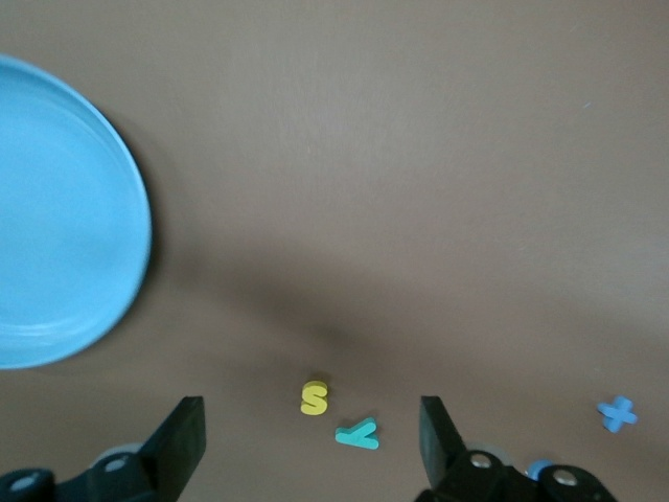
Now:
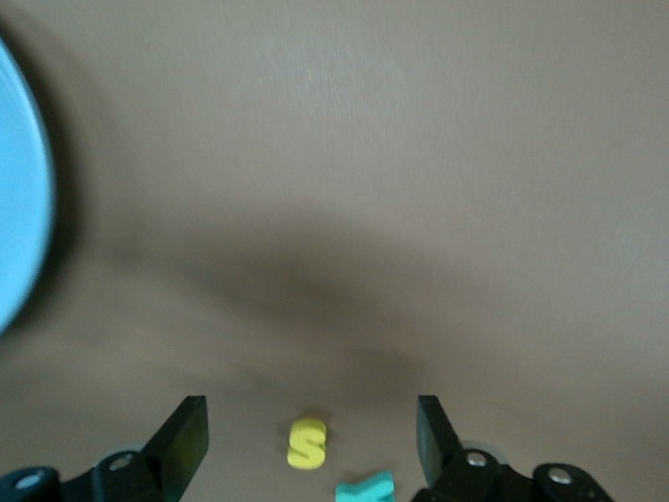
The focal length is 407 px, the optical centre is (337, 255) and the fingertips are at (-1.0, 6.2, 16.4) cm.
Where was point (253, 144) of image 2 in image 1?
[273, 196]
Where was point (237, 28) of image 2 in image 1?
[262, 122]
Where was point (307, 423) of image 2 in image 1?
[314, 383]
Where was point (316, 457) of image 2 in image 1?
[320, 406]
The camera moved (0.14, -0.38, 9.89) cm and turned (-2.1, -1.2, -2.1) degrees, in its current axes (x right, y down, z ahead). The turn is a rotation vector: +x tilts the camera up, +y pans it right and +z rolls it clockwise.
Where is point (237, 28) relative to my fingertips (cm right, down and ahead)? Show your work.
In image 1: (262, 122)
Lens distortion: small
Corrected for the turn = (262, 122) rotated by (2.1, 1.2, 2.1) degrees = (275, 103)
Disparity in y = 103 - 28 = 75 px
Pixels from centre = 103 - 255 = -152 px
Depth = (focal length × move down - pixels from centre × move ahead) / disparity = (407 × (-0.38) - (-152) × 9.89) / 75 = (-154.66 - (-1503.28)) / 75 = 1348.62 / 75 = 18.0 cm
Right of the camera = (x - centre x) × depth / focal length = (237 - 337) × 18.0 / 407 = -4.4 cm
Down from the camera = (y - centre y) × depth / focal length = (28 - 255) × 18.0 / 407 = -10.0 cm
From the fingertips = (right, down, depth) - fingertips = (-4.4, -10.0, 18.0) - (-1.0, 6.2, 16.4) = (-3.4, -16.2, 1.6) cm
Between the fingers? no
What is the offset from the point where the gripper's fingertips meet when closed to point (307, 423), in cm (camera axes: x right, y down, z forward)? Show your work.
In image 1: (314, 383)
Lens distortion: small
Corrected for the turn = (314, 383) rotated by (2.1, 1.2, 2.1) degrees = (318, 366)
Disparity in y = 366 - 423 = -57 px
Pixels from centre = 366 - 255 = 111 px
Depth = (focal length × move down - pixels from centre × move ahead) / disparity = (407 × (-0.38) - 111 × 9.89) / (-57) = (-154.66 - 1097.79) / (-57) = -1252.45 / (-57) = 22.0 cm
Right of the camera = (x - centre x) × depth / focal length = (307 - 337) × 22.0 / 407 = -1.6 cm
Down from the camera = (y - centre y) × depth / focal length = (423 - 255) × 22.0 / 407 = 9.1 cm
From the fingertips = (right, down, depth) - fingertips = (-1.6, 9.1, 22.0) - (-1.0, 6.2, 16.4) = (-0.6, 2.9, 5.6) cm
Between the fingers? no
